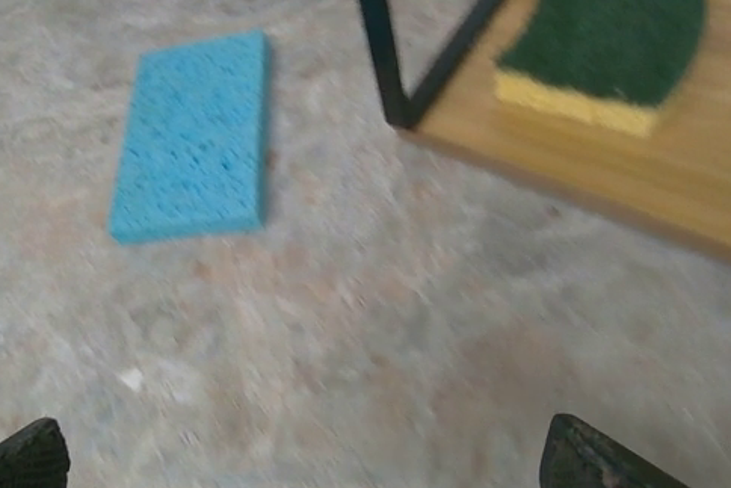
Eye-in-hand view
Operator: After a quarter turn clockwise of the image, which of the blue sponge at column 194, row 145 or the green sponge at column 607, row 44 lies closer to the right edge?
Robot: the green sponge
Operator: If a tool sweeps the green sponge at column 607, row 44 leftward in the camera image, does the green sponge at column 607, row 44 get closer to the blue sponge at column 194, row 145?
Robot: yes
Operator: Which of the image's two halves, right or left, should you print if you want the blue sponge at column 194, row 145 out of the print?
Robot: right
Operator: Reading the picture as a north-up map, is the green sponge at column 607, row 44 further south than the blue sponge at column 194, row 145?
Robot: no
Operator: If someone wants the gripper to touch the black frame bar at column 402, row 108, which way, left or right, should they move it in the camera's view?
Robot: right
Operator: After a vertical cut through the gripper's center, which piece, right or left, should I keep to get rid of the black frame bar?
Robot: left
